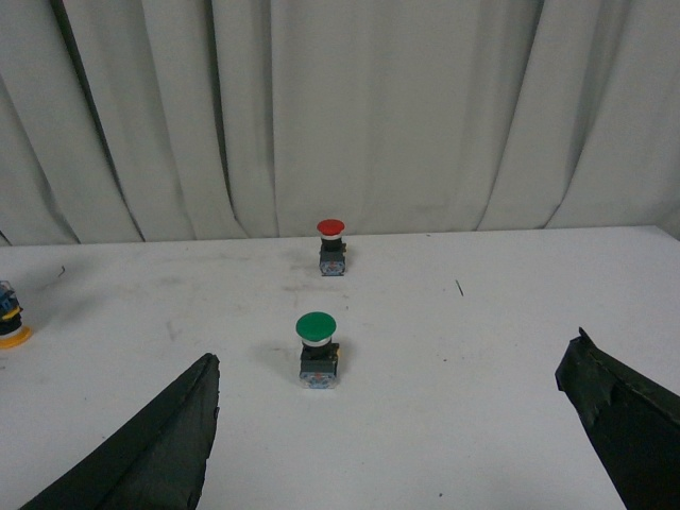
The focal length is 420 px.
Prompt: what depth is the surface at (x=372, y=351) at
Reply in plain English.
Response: The surface at (x=372, y=351) has a depth from the camera of 47.7 centimetres.

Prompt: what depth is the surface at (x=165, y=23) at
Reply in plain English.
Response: The surface at (x=165, y=23) has a depth from the camera of 50.8 centimetres.

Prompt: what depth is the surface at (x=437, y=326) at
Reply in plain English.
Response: The surface at (x=437, y=326) has a depth from the camera of 51.1 centimetres.

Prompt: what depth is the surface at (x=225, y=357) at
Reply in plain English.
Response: The surface at (x=225, y=357) has a depth from the camera of 47.5 centimetres.

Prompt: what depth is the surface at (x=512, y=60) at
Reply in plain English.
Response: The surface at (x=512, y=60) has a depth from the camera of 56.6 centimetres.

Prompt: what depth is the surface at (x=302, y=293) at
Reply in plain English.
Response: The surface at (x=302, y=293) has a depth from the camera of 57.4 centimetres.

